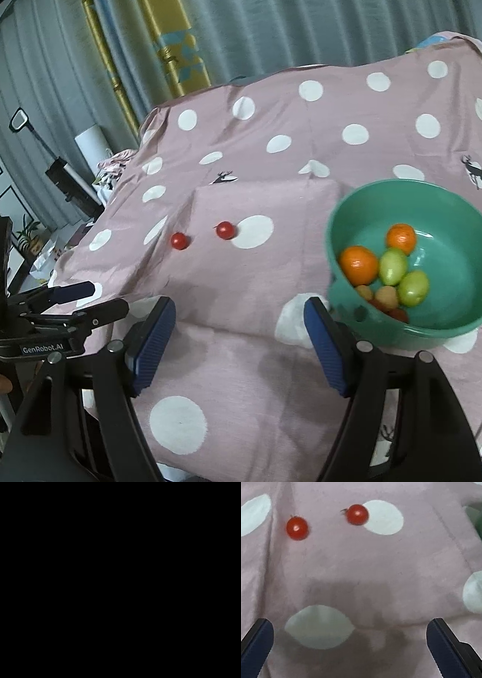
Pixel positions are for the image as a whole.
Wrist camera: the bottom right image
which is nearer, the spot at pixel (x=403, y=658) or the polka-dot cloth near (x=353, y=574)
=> the spot at pixel (x=403, y=658)
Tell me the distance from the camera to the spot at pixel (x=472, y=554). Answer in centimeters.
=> 26.5 cm
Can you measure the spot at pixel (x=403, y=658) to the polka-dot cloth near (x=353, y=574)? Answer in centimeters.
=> 11.1 cm
